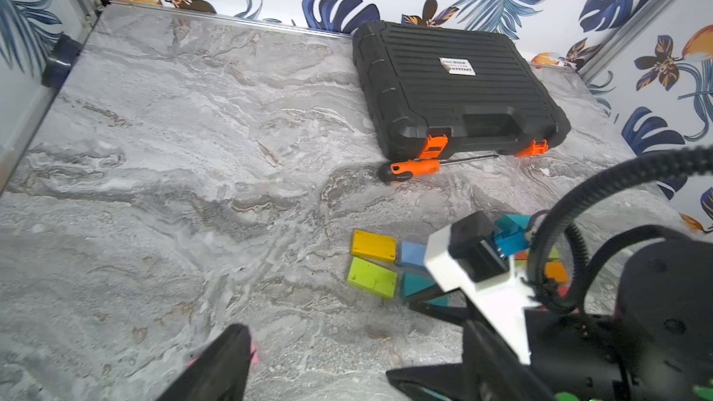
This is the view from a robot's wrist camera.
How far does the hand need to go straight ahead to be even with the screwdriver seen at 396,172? I'd say 337 mm.
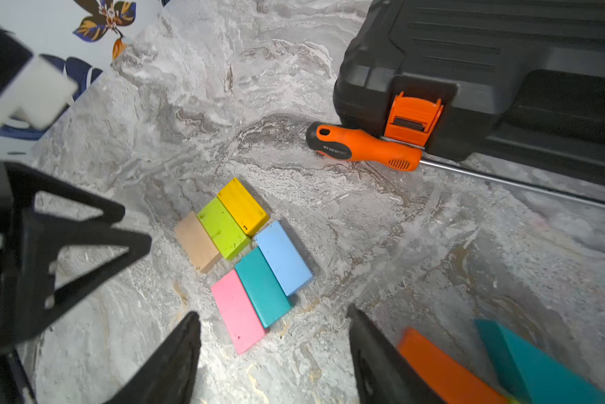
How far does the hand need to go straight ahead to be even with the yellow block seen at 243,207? I'd say 153 mm.
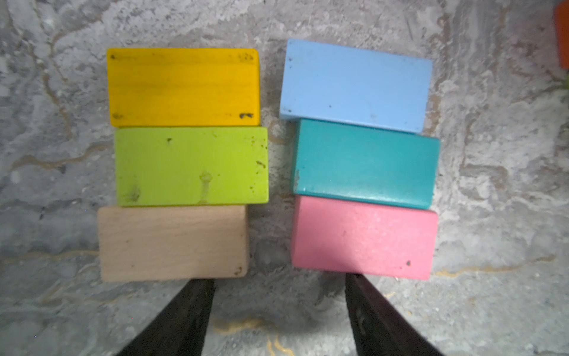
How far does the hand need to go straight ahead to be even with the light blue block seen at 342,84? I'd say 24 mm.
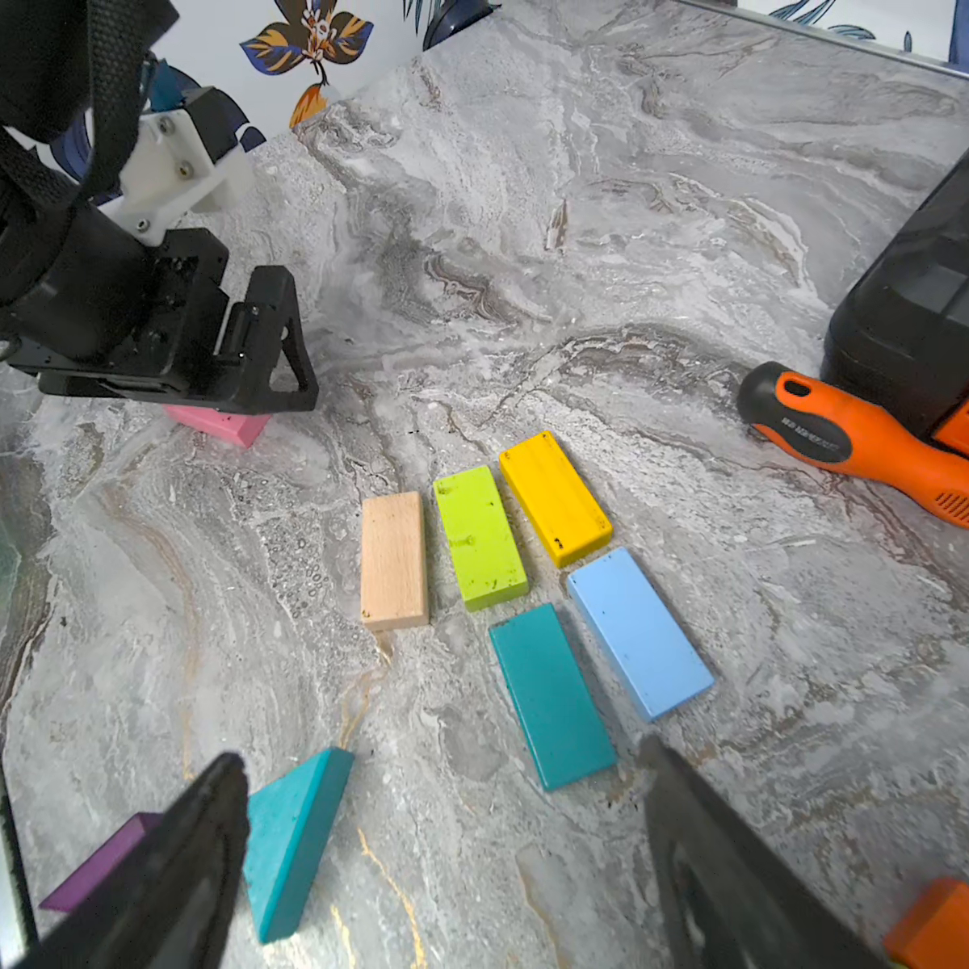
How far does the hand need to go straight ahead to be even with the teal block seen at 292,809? I'd say 58 mm.
